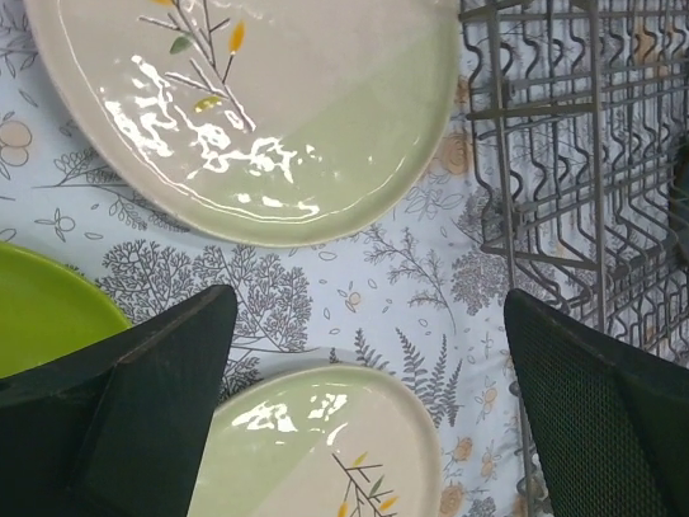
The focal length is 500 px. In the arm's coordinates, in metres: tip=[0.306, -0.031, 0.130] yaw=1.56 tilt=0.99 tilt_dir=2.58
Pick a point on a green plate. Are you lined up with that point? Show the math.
Green plate: at (38, 313)
Where the gripper would land, going straight down: (224, 260)
Gap right in the image ~ -0.076 m
Gap up in the image ~ -0.014 m
Image right, in the arm's axes = (cos(yaw), sin(yaw)) = (cos(1.56), sin(1.56)) = (0.011, 1.000)
Image up, in the arm's axes = (-sin(yaw), cos(yaw)) = (-1.000, 0.011)
Move = gap right * image right + gap up * image up = -0.076 * (0.011, 1.000) + (-0.014) * (-1.000, 0.011) = (0.013, -0.076) m
New position = tip + move = (0.306, -0.031) + (0.013, -0.076) = (0.319, -0.107) m
Length of the move = sqrt(0.013**2 + (-0.076)**2) = 0.077 m
Lined up (within 0.02 m)? 0.077 >= 0.02, so no
